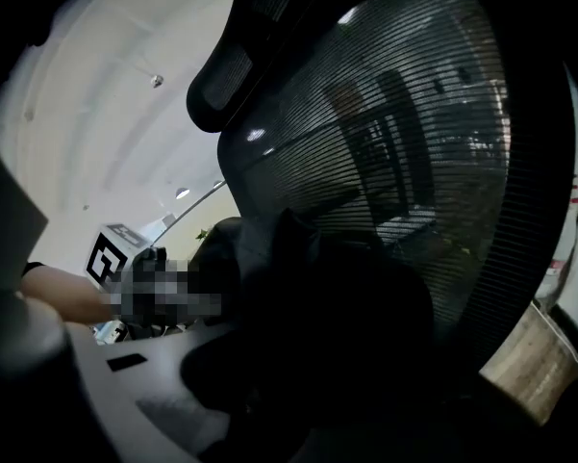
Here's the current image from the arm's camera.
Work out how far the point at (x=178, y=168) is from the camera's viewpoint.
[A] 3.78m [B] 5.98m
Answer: [A] 3.78m
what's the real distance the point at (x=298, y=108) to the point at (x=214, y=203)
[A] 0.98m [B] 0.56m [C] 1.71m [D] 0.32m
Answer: [A] 0.98m
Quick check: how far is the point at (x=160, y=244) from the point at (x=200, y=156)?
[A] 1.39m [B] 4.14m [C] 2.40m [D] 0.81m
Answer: [B] 4.14m
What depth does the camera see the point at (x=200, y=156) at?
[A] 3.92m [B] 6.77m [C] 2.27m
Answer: [A] 3.92m
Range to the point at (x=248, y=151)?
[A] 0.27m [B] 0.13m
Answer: [A] 0.27m
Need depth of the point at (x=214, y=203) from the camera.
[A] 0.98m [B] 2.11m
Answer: [A] 0.98m
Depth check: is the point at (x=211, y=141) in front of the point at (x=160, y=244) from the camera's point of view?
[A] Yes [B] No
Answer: [B] No
